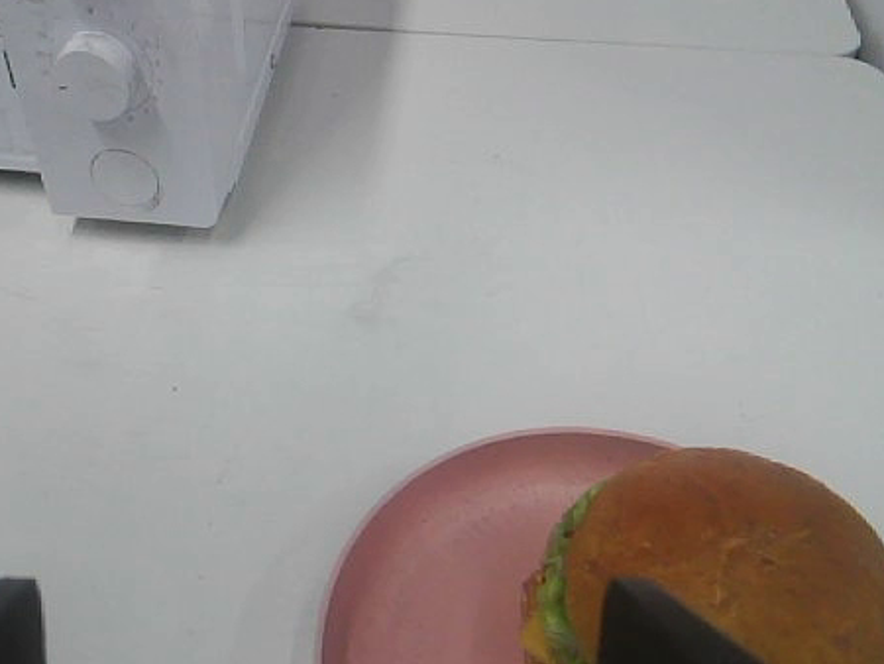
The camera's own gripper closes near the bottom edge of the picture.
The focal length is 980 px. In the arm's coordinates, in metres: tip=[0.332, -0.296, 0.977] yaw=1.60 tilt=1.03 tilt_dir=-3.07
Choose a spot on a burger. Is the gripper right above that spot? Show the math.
Burger: at (737, 586)
Where the gripper would land: below the picture
Offset right in the picture ≈ 0.112 m
Offset up in the picture ≈ 0.079 m
Picture right, in the arm's axes = (cos(yaw), sin(yaw)) = (cos(1.60), sin(1.60)) = (-0.029, 1.000)
Picture up, in the arm's axes = (-sin(yaw), cos(yaw)) = (-1.000, -0.029)
Move = offset right × picture right + offset up × picture up = 0.112 × (-0.029, 1.000) + 0.079 × (-1.000, -0.029) = (-0.082, 0.110) m
Target = tip + move = (0.332, -0.296) + (-0.082, 0.110) = (0.250, -0.186) m
Distance to move = √((-0.082)² + 0.110²) = 0.137 m
Lined up (within 0.02 m)? 0.137 ≥ 0.02, so no
